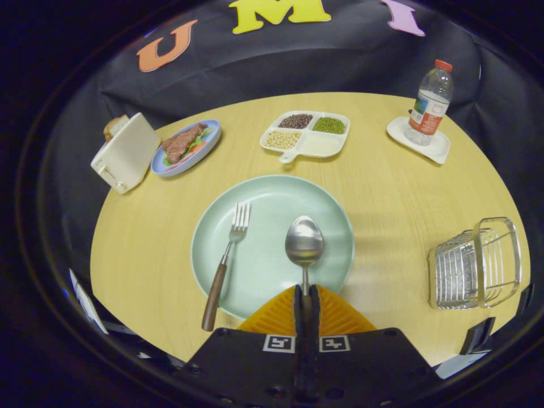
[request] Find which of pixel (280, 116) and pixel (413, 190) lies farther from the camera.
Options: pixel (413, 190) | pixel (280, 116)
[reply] pixel (280, 116)
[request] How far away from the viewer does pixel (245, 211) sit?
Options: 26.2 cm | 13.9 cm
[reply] 26.2 cm
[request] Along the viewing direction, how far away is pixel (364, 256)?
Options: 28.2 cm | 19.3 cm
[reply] 19.3 cm
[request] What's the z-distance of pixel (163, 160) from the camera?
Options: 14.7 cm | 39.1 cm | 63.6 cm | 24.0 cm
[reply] 39.1 cm
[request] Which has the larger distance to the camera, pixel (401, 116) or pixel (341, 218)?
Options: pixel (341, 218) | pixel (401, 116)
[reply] pixel (401, 116)
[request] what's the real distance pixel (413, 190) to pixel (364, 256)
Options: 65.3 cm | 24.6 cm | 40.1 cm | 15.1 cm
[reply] 15.1 cm
